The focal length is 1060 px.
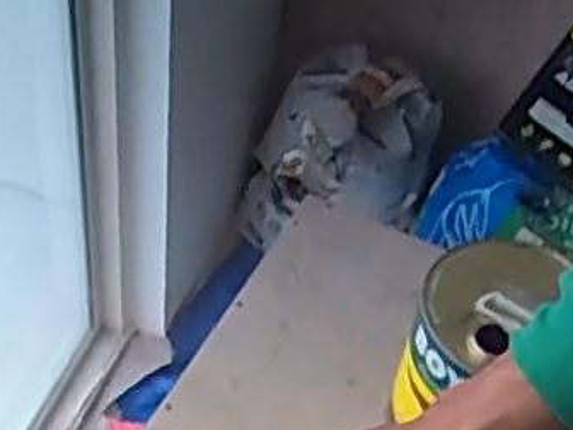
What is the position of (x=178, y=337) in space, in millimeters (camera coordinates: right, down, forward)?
(-160, 181, 1565)

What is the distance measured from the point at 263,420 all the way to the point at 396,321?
0.208 m

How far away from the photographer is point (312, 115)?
1.374m

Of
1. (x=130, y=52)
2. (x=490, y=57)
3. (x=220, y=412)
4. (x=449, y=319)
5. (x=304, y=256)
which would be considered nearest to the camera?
(x=449, y=319)

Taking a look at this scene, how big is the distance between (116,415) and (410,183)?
1.743ft

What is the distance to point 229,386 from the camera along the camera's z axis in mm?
1088

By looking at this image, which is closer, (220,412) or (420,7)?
(220,412)

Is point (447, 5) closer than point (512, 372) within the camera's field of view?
No

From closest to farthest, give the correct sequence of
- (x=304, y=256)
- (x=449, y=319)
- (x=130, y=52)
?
1. (x=449, y=319)
2. (x=304, y=256)
3. (x=130, y=52)

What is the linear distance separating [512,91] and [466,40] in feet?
0.311

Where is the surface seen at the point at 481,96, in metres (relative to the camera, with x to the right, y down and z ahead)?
(0.271, -0.166, 1.511)

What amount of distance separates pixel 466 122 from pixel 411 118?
0.310 feet

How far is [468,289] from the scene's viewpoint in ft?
3.118

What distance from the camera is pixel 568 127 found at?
1449 mm

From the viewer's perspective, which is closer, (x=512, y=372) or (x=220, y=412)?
(x=512, y=372)

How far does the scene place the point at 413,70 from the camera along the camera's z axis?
1.485m

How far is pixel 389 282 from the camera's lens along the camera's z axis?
1.218 metres

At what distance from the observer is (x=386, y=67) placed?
146.9cm

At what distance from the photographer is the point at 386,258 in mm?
1256

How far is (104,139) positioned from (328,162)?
1.026ft

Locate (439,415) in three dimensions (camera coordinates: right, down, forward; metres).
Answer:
(0.075, 0.099, 0.535)

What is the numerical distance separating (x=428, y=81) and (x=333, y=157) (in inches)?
8.29

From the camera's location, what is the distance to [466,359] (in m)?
0.910
